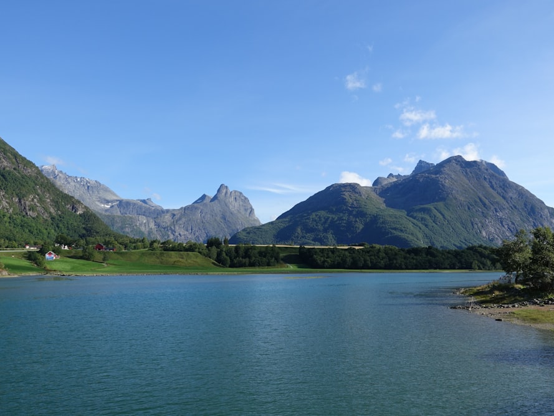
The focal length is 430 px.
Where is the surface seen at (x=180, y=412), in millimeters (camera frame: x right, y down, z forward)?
(-7246, 15359, 32390)

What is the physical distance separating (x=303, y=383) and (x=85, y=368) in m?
23.3

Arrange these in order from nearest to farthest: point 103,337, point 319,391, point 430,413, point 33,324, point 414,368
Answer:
point 430,413, point 319,391, point 414,368, point 103,337, point 33,324

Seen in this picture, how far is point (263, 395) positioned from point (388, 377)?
489 inches

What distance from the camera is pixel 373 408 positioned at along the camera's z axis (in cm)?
3276

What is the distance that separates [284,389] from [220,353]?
15795 millimetres

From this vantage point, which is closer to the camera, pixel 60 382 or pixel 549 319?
pixel 60 382

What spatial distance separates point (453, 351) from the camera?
166 feet

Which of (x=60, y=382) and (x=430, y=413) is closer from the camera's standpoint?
(x=430, y=413)

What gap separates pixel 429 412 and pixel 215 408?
52.8ft

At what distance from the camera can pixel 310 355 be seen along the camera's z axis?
5024 centimetres

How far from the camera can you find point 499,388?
36661 millimetres

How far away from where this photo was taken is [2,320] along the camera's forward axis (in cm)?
7723

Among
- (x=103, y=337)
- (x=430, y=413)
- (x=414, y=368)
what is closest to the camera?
(x=430, y=413)

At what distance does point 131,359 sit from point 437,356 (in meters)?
34.7

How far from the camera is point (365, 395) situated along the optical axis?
1412 inches

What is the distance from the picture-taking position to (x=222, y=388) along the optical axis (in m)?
38.6

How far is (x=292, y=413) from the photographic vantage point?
32.0m

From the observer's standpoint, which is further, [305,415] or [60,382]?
[60,382]

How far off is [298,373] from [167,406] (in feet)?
46.3

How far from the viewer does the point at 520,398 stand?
33.8 meters

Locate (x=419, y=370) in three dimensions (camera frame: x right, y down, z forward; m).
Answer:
(14.24, 16.24, 42.93)

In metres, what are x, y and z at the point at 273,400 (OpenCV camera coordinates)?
(-0.30, 15.71, 35.19)
